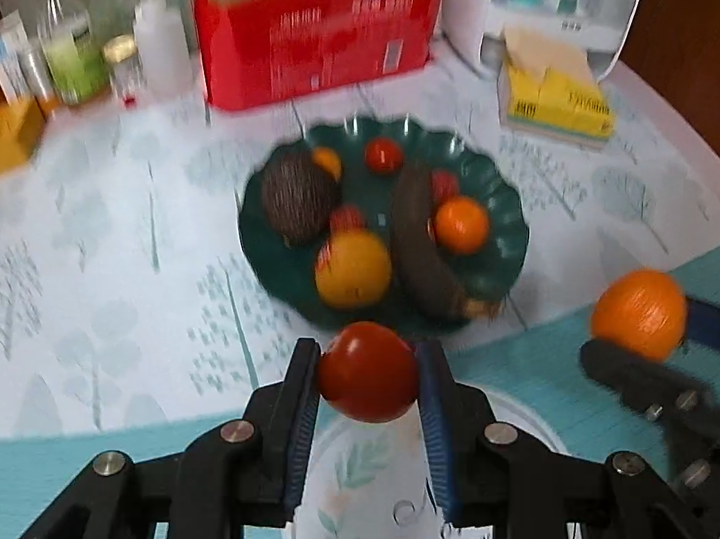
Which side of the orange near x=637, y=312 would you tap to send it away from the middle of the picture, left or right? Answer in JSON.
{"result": "left"}
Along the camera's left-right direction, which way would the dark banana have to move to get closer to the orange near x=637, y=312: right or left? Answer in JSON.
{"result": "right"}
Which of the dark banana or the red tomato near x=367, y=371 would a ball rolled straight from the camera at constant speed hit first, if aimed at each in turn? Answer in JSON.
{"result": "the red tomato"}
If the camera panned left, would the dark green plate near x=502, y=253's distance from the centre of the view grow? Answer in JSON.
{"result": "yes"}
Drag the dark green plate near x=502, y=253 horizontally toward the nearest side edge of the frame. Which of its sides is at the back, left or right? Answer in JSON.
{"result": "left"}
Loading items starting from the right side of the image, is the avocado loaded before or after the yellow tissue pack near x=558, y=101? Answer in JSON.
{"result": "after"}
